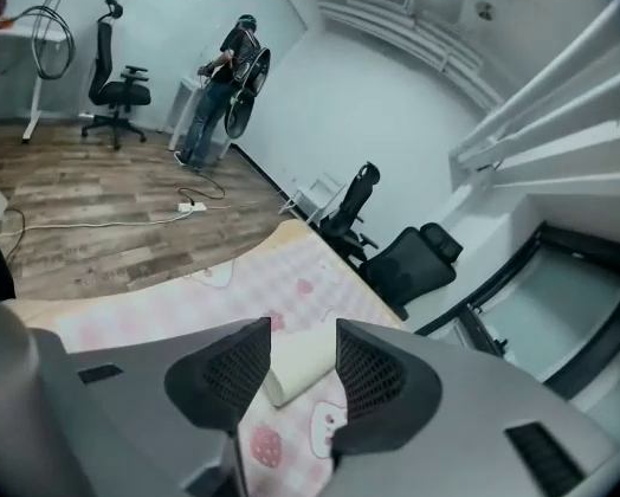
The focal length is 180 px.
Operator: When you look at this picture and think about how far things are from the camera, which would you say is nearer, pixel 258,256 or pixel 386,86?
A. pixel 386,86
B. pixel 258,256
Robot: B.
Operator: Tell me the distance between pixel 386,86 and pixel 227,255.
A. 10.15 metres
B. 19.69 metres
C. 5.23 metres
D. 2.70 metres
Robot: D.
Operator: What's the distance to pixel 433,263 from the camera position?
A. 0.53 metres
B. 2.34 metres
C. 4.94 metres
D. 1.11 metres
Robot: D.
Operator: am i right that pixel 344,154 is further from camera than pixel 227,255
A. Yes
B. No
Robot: A.
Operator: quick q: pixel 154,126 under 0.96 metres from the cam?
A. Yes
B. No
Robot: B.
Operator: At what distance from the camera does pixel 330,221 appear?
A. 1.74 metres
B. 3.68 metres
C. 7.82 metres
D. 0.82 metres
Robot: A.
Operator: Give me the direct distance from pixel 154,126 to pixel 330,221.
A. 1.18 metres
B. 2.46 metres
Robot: B.
